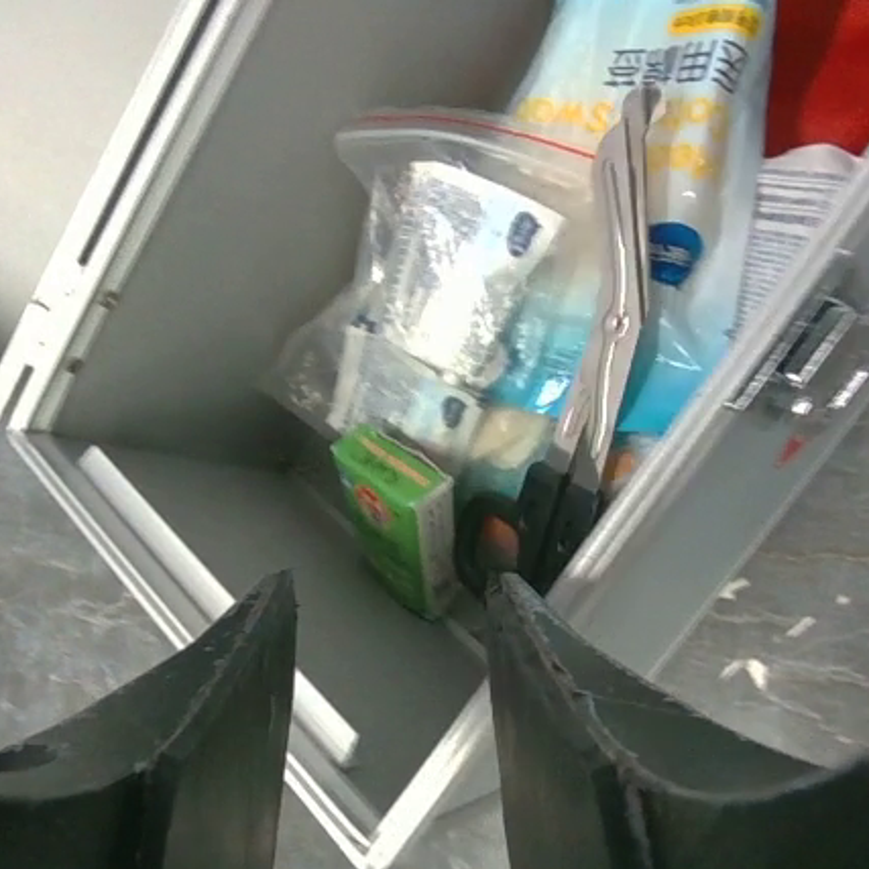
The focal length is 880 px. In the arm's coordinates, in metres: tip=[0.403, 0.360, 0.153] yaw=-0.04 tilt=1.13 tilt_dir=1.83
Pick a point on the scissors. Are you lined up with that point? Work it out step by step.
Scissors: pixel (519, 534)
Where the gripper would land if lowered straight down: (633, 607)
Gap right in the image ~ -0.021 m
Gap up in the image ~ 0.020 m
Image right, in the arm's axes = (cos(yaw), sin(yaw)) = (cos(-0.04), sin(-0.04)) = (0.999, -0.040)
Image up, in the arm's axes = (-sin(yaw), cos(yaw)) = (0.040, 0.999)
Move = gap right * image right + gap up * image up = -0.021 * (0.999, -0.040) + 0.020 * (0.040, 0.999) = (-0.020, 0.021) m
New position = tip + move = (0.403, 0.360) + (-0.020, 0.021) = (0.383, 0.381) m
Length of the move = sqrt((-0.020)**2 + 0.021**2) = 0.029 m
Lined up (within 0.02 m)? 0.029 >= 0.02, so no
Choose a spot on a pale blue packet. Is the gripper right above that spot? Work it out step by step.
Pale blue packet: pixel (705, 143)
Where the gripper would land if lowered straight down: (633, 607)
Gap right in the image ~ 0.041 m
Gap up in the image ~ 0.112 m
Image right, in the arm's axes = (cos(yaw), sin(yaw)) = (cos(-0.04), sin(-0.04)) = (0.999, -0.040)
Image up, in the arm's axes = (-sin(yaw), cos(yaw)) = (0.040, 0.999)
Move = gap right * image right + gap up * image up = 0.041 * (0.999, -0.040) + 0.112 * (0.040, 0.999) = (0.045, 0.110) m
New position = tip + move = (0.403, 0.360) + (0.045, 0.110) = (0.448, 0.470) m
Length of the move = sqrt(0.045**2 + 0.110**2) = 0.119 m
Lined up (within 0.02 m)? 0.119 >= 0.02, so no
